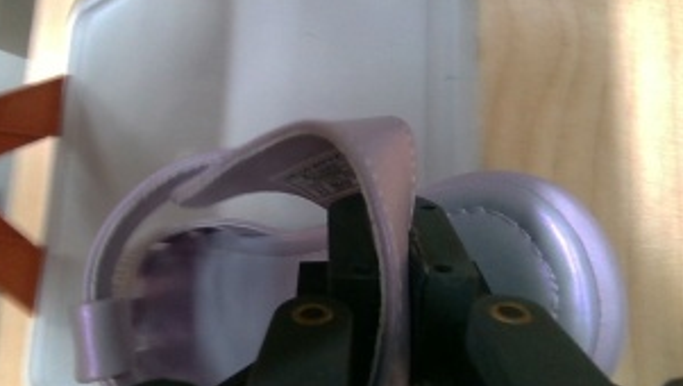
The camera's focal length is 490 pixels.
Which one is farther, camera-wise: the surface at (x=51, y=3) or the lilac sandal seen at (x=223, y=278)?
The surface at (x=51, y=3).
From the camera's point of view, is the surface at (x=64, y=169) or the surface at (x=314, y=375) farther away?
The surface at (x=64, y=169).
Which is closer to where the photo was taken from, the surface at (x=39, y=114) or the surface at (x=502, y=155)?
The surface at (x=502, y=155).
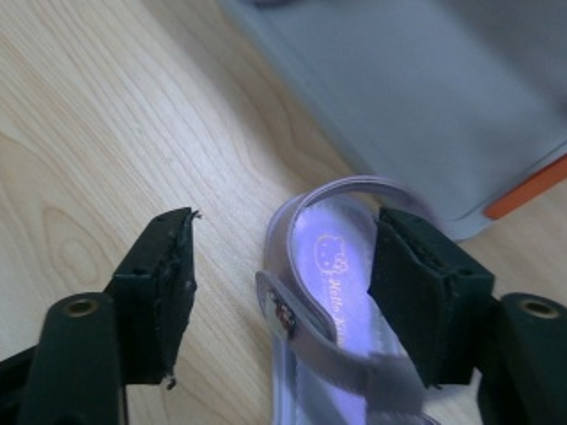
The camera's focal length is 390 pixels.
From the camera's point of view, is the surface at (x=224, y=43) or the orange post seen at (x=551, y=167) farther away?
The surface at (x=224, y=43).
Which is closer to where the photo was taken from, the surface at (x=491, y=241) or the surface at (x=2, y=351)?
The surface at (x=2, y=351).
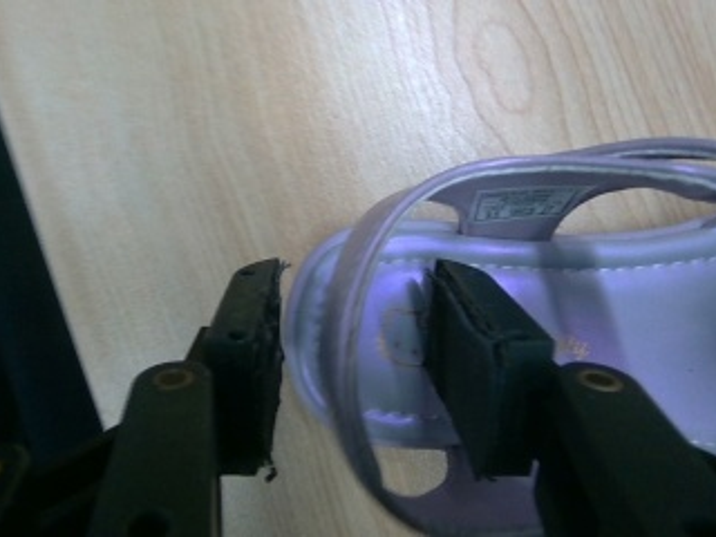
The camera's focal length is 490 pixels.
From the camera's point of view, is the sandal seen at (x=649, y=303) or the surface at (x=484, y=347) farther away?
The sandal seen at (x=649, y=303).
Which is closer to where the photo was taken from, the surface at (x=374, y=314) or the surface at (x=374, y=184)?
The surface at (x=374, y=314).
